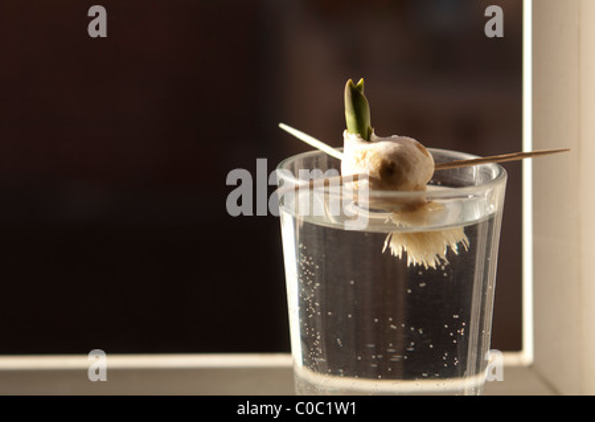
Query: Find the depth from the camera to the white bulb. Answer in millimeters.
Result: roughly 387 millimetres
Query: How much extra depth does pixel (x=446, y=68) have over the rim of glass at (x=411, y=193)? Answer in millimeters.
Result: roughly 125 millimetres
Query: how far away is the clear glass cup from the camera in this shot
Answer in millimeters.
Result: roughly 400 millimetres
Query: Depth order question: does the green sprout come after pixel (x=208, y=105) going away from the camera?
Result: no
